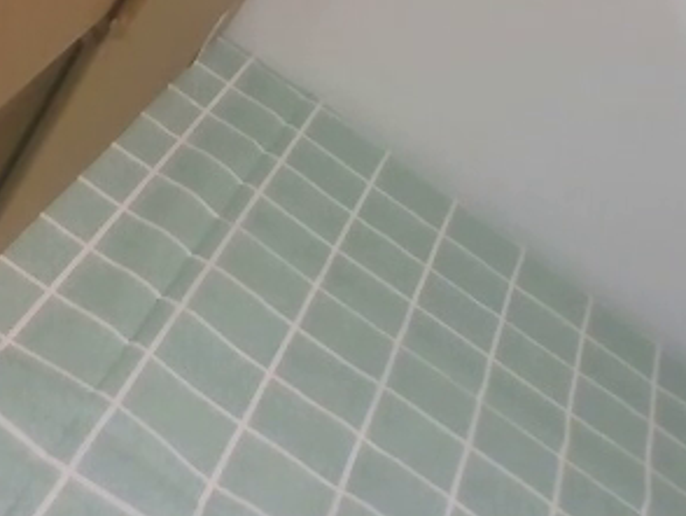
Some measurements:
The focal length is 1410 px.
(1) Give me the depth of pixel (x=113, y=206).
Solution: 25.1 in.
(2) Give me the depth of pixel (x=255, y=386).
Solution: 23.8 in.
(3) Give me the depth of pixel (x=661, y=384).
Solution: 32.0 in.
(4) Give me the depth of pixel (x=248, y=283).
Solution: 25.8 in.
(5) Give me the depth of pixel (x=281, y=215).
Solution: 28.1 in.
(6) Give me the depth of pixel (x=421, y=330).
Solution: 27.9 in.
